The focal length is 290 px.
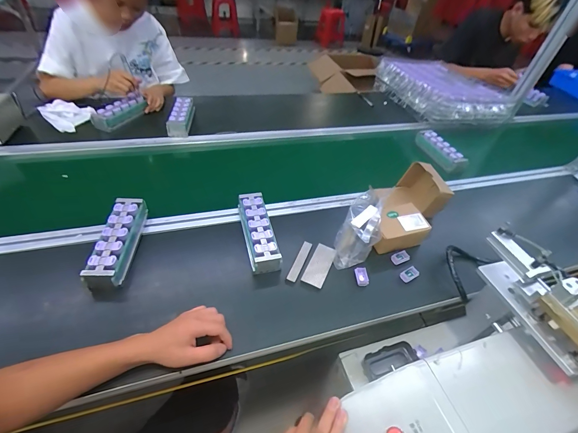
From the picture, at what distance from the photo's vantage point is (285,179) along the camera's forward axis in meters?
1.186

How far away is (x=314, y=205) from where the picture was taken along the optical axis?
74.2 cm

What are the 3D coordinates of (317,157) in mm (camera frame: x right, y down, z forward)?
(109, -225, 1107)

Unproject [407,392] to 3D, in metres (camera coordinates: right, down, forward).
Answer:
(0.178, 0.266, 0.439)

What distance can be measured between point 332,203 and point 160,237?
0.413m

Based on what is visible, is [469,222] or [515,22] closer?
[469,222]

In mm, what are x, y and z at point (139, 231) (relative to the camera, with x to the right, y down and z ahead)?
(-320, 33, 624)

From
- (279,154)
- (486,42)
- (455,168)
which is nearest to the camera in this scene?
(455,168)

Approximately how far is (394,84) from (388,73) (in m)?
0.060

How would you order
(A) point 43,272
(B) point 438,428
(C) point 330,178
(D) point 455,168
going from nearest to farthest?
1. (B) point 438,428
2. (A) point 43,272
3. (D) point 455,168
4. (C) point 330,178

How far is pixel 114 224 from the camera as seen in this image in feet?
1.852

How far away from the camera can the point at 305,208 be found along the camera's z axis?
0.731 metres

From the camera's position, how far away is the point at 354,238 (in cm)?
57.5

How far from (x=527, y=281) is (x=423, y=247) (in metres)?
0.818

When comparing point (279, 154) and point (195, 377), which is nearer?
point (195, 377)

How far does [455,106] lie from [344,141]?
15.69 inches

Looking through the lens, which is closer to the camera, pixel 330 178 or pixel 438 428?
pixel 438 428

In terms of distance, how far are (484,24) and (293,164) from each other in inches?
48.47

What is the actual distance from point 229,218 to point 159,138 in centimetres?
38.1

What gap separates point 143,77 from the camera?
3.470 ft

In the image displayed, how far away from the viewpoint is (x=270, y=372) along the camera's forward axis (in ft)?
3.593

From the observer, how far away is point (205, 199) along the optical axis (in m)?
1.198

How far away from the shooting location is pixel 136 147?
831 millimetres
